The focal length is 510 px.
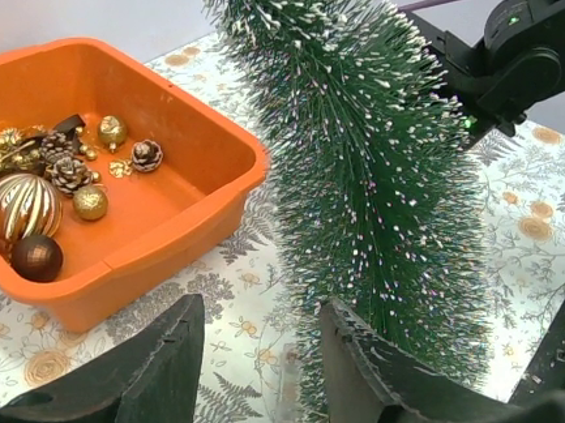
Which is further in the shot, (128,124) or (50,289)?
(128,124)

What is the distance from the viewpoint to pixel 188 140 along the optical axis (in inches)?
23.59

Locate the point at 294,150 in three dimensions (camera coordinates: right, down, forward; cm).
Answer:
(0.4, -2.3, 20.0)

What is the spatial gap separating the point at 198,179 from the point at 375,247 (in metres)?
0.418

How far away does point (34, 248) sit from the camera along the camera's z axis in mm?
484

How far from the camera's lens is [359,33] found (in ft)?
0.546

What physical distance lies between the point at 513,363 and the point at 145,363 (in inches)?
18.91

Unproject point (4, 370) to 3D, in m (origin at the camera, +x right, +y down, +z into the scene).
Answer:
(-0.251, 0.143, 0.441)

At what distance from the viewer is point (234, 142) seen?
545 millimetres

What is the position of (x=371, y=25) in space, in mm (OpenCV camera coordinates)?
(29, -60, 170)

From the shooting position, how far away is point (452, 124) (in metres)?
0.202

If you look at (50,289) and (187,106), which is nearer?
(50,289)

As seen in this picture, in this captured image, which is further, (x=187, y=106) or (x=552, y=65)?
(x=187, y=106)

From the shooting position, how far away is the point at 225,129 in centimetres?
54.8

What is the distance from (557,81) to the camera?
35.2 centimetres

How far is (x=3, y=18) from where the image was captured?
2.095 ft

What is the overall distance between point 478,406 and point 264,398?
0.398 metres

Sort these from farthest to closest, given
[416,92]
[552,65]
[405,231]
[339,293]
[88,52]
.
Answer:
[88,52] > [552,65] > [339,293] > [405,231] > [416,92]

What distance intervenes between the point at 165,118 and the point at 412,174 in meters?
0.470

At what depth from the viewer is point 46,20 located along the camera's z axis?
0.685 meters

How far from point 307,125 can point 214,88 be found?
2.146 ft

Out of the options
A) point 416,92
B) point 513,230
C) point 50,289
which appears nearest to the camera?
point 416,92

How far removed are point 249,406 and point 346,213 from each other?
285 millimetres
